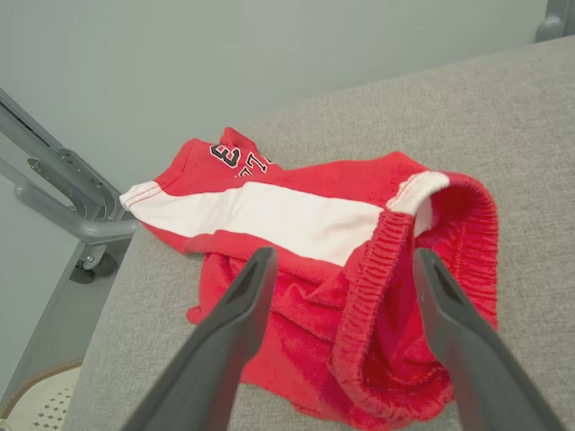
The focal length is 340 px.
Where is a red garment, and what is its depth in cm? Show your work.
Position in the image: (345, 214)
Endpoints: (289, 400), (323, 164)
Size in the image = √((323 − 289)² + (400 − 164)²) = 238 px
Physical size ≈ 12.3 cm
Distance from the camera = focal length × physical size / size in the image = 340 × 12.3 / 238 = 17.6 cm
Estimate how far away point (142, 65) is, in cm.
60.6
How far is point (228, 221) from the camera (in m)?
0.204
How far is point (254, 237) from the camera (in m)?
0.182
